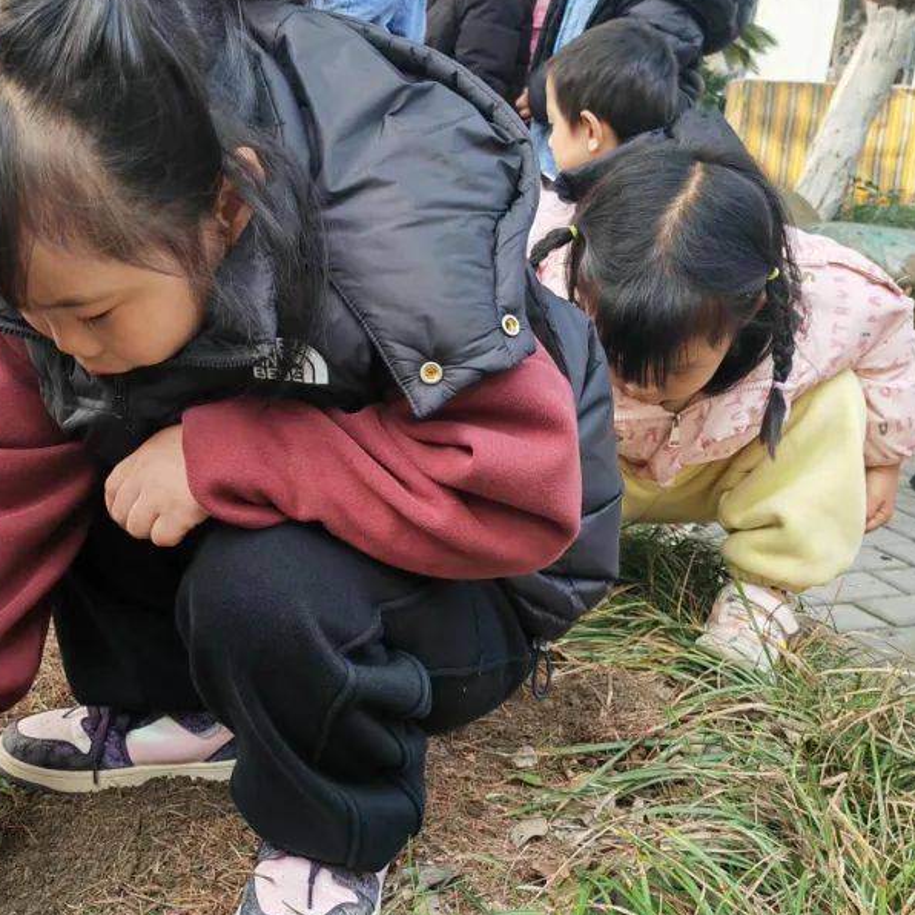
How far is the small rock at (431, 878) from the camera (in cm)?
169.2
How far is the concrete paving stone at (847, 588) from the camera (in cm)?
341.0
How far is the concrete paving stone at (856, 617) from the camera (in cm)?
320.9
